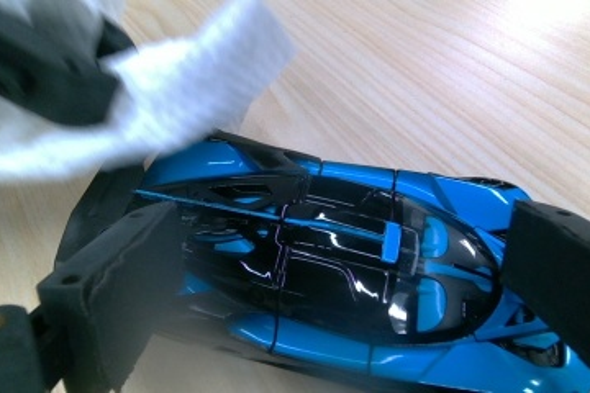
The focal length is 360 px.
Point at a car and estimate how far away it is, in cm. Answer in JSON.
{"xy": [341, 254], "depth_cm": 8.9}
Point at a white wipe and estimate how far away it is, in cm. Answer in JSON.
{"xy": [195, 77], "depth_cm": 10.2}
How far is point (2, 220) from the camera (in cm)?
13.8
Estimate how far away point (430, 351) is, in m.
0.086
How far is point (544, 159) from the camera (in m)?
0.146
